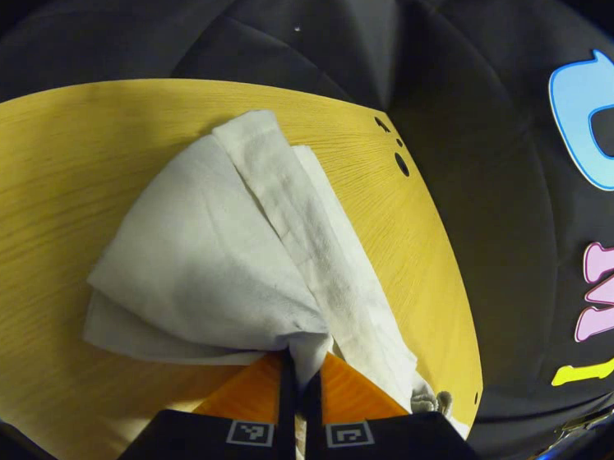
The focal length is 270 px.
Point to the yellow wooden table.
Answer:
(16, 209)

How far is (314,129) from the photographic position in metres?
0.260

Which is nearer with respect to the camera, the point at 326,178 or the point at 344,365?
the point at 344,365

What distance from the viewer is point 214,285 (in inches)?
4.96

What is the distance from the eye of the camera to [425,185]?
24.18 inches

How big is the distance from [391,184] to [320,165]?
195 millimetres

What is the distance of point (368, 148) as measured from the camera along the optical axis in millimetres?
374

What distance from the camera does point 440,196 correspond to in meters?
0.601

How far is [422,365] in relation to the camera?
300 millimetres

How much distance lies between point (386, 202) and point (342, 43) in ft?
1.460

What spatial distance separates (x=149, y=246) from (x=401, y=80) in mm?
655

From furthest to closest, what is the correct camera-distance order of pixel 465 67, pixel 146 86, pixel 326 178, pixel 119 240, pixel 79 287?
pixel 465 67, pixel 326 178, pixel 146 86, pixel 119 240, pixel 79 287

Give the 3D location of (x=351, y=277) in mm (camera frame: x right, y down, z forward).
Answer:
(34, 41, 196)

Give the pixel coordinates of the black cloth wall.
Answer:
(353, 29)

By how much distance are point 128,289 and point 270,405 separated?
8.3cm

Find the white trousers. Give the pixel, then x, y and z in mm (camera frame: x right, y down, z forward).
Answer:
(222,249), at (-46, 12, 137)

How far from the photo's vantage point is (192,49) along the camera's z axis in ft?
1.212

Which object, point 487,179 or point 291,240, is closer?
point 291,240

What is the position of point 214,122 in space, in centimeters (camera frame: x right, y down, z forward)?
(-6.2, -8.3, 15.7)

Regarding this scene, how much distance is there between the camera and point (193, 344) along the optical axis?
0.109m
